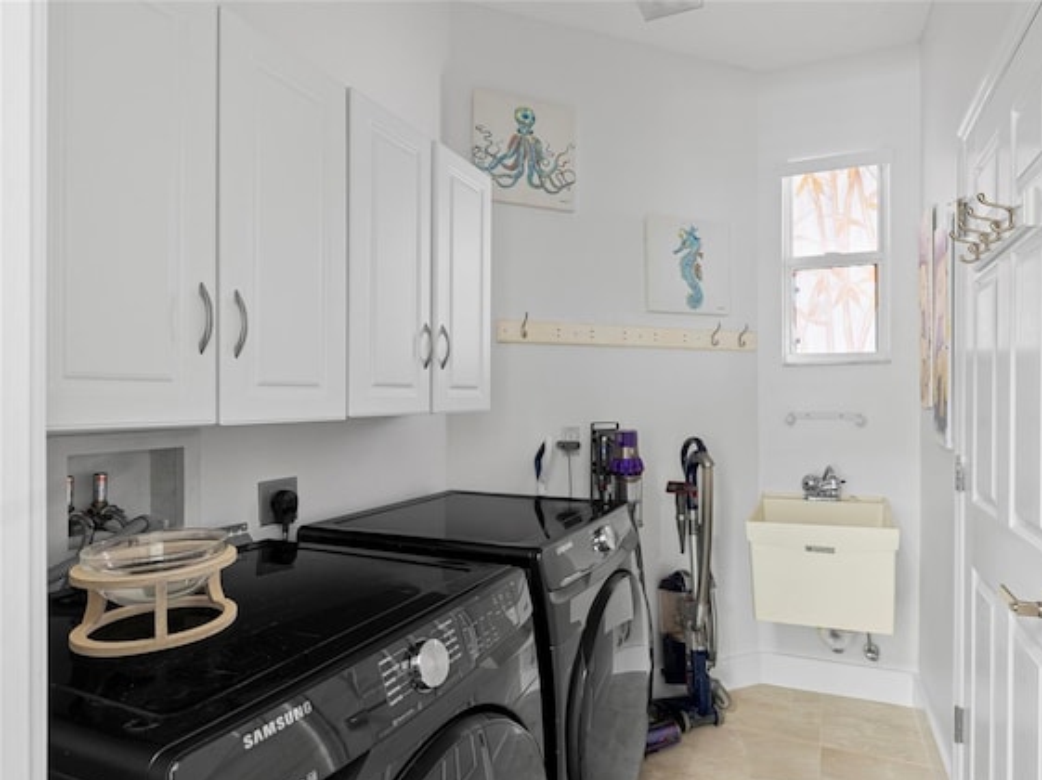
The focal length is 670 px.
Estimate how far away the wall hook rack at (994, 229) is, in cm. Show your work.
Edge pixels: (950, 228), (1034, 227)
Real size ~ 19.3 cm
Apparent size = sqrt((1034 - 950)**2 + (228 - 227)**2) = 84 px
Depth = focal length * real size / apparent size = 670 * 19.3 / 84 = 153.9 cm
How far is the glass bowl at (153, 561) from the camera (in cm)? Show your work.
Edge pixels: (78, 564), (230, 536)
Real size ~ 24.3 cm
Apparent size = sqrt((230 - 78)**2 + (564 - 536)**2) = 155 px
Depth = focal length * real size / apparent size = 670 * 24.3 / 155 = 105.0 cm
